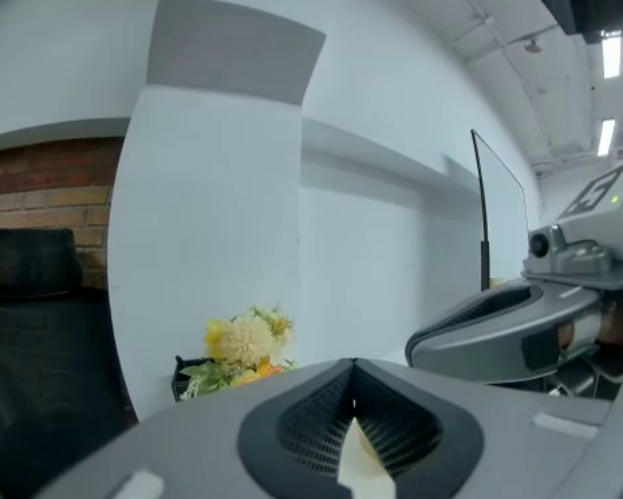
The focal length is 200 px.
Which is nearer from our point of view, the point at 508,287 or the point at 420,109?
the point at 508,287

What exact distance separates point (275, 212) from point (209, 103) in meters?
0.313

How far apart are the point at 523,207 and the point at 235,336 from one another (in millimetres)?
2076

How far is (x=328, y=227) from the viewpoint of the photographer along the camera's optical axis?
28.59 inches

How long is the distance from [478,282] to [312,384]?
171.0 cm

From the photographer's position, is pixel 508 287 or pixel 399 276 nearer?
pixel 508 287

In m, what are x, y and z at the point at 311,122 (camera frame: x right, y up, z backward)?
(-0.010, 0.377, -0.556)

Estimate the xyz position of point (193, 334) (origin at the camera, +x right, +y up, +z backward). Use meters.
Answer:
(-0.247, -0.170, -0.381)

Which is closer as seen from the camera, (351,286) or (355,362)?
(355,362)

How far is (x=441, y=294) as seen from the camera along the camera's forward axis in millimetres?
989

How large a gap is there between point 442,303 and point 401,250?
1.584ft

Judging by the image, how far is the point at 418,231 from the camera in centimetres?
92.5

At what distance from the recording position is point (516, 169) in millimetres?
1641

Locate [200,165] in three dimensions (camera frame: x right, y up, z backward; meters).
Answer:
(-0.243, 0.179, -0.408)

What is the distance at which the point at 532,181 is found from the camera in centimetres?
220.4

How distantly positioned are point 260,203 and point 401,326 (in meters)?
0.811

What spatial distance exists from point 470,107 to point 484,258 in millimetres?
1366

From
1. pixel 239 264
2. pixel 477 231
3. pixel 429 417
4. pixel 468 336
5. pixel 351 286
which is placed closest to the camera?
pixel 429 417

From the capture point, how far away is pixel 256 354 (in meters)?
0.228

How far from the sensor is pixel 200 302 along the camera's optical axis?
393 millimetres

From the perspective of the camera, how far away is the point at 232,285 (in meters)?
0.419

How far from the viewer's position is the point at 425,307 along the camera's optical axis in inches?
36.42

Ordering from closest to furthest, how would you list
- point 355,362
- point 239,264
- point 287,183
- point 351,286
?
point 355,362 → point 239,264 → point 287,183 → point 351,286
